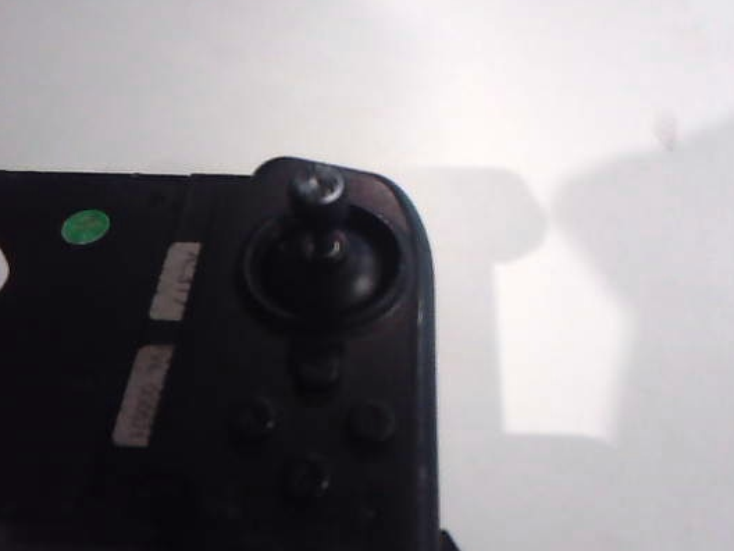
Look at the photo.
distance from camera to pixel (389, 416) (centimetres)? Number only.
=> 9.2
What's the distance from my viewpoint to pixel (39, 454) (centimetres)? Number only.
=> 10.2
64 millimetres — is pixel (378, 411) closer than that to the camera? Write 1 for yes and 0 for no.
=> 0
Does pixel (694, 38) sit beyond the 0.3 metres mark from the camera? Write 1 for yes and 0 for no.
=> 0
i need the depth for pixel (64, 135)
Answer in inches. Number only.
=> 7.6
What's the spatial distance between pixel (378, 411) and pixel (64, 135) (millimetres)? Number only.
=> 152
